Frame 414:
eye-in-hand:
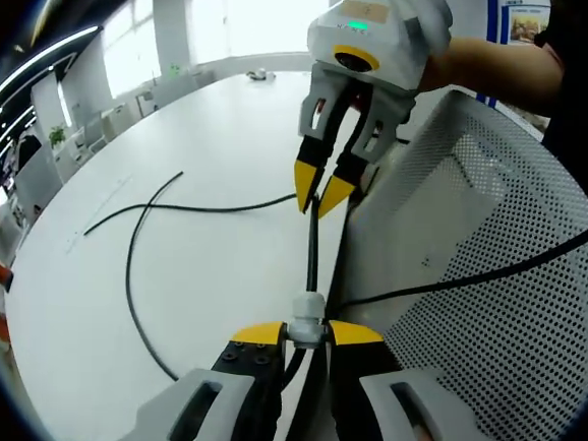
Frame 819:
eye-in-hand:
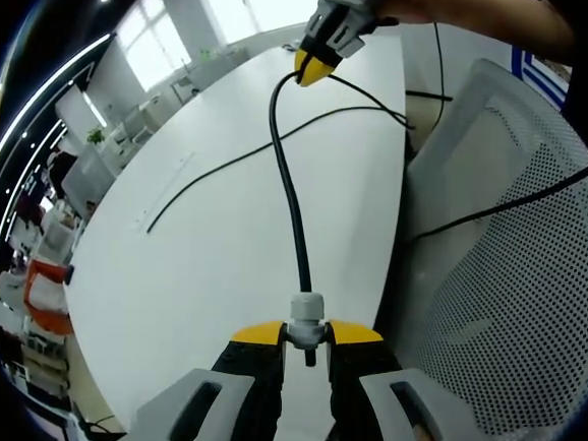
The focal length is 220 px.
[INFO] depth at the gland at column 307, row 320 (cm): 11.1
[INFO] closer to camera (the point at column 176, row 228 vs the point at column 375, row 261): point at column 375, row 261
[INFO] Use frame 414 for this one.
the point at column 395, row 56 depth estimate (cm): 7.3
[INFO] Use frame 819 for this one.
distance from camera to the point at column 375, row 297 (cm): 23.6
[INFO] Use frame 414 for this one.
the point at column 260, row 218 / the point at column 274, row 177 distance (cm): 10.4
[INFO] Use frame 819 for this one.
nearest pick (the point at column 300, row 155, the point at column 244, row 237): point at column 244, row 237
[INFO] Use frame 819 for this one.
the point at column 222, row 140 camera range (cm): 57.1
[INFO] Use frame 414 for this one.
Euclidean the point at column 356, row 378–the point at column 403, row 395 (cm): 1.7
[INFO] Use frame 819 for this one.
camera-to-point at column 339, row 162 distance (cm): 38.4
